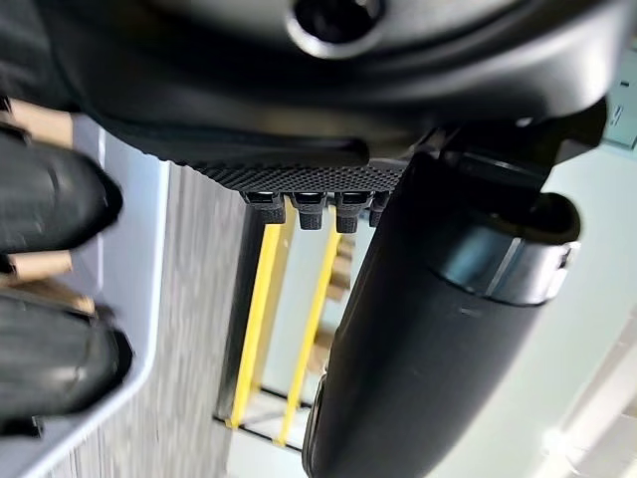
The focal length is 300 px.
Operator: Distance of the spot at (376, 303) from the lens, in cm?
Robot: 7.2 centimetres
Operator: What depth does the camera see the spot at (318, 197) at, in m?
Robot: 0.156 metres
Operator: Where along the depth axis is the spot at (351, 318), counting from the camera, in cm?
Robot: 8.3 centimetres
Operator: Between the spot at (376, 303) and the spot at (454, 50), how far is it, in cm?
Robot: 5.2 centimetres
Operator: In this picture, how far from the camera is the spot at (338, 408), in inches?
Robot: 3.4 inches
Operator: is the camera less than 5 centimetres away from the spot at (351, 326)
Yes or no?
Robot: No
